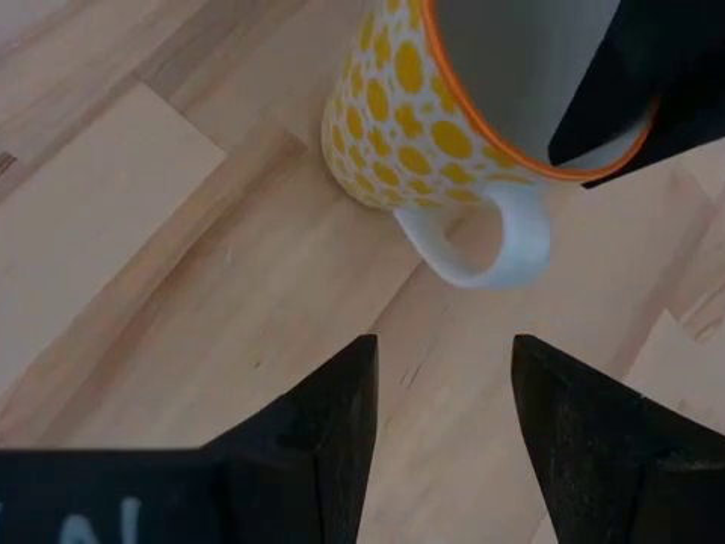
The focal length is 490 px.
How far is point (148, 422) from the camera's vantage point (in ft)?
0.65

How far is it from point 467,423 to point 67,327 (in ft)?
0.58

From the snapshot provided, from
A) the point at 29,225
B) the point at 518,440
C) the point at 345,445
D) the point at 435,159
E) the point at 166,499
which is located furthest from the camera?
the point at 518,440

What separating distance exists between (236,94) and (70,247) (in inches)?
3.44

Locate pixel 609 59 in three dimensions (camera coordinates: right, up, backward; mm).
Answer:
(67, 58, -127)

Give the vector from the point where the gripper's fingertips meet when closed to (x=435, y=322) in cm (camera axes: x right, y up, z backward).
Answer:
(1.5, -0.4, -12.6)

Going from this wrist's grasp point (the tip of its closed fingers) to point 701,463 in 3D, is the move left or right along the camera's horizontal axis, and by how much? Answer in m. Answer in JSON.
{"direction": "right", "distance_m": 0.019}

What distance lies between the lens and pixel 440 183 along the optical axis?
14.8 centimetres

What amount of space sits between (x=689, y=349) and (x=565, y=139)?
0.722 ft

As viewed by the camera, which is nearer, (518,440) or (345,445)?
(345,445)

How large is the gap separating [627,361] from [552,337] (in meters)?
0.06

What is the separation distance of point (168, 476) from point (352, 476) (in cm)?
4.9

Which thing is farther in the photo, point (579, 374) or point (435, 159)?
point (435, 159)

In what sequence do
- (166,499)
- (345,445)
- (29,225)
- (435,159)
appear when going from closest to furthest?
(166,499)
(345,445)
(435,159)
(29,225)

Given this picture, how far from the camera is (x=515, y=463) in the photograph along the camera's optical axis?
24.6 cm

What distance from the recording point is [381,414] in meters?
0.23

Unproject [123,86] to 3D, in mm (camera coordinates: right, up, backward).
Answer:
(-92, 71, -197)

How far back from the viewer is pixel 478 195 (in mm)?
144

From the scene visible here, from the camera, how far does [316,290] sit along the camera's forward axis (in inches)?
8.57

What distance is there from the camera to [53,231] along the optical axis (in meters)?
0.19

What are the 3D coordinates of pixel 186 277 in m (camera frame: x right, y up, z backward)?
(-0.070, -0.002, -0.203)

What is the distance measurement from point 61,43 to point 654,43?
0.20 m

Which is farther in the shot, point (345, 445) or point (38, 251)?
point (38, 251)

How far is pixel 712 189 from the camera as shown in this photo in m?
0.29

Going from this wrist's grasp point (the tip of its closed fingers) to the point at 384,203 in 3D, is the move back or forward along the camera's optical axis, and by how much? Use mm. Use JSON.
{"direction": "forward", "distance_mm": 89}

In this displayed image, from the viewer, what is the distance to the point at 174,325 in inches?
7.91

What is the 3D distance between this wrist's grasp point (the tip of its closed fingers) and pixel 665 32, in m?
0.10
